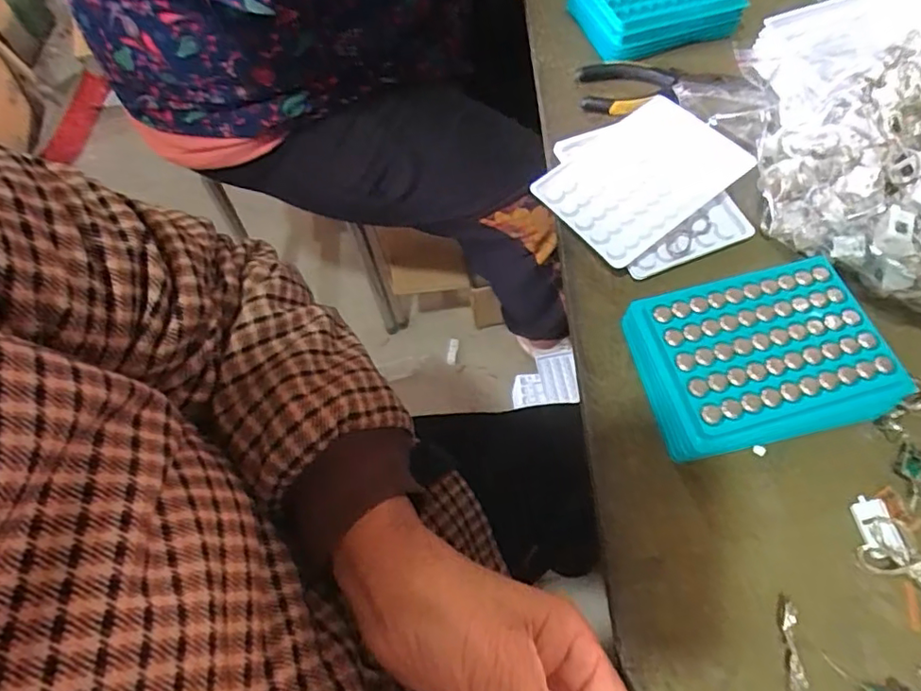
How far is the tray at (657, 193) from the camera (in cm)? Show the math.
Edges: (567, 225), (702, 120)
Actual size ≈ 12.0 cm
Size in the image = √((702 - 567)² + (225 - 120)²) = 171 px
Focal length ≈ 570 px
Depth = focal length · actual size / size in the image = 570 · 12.0 / 171 = 40.0 cm
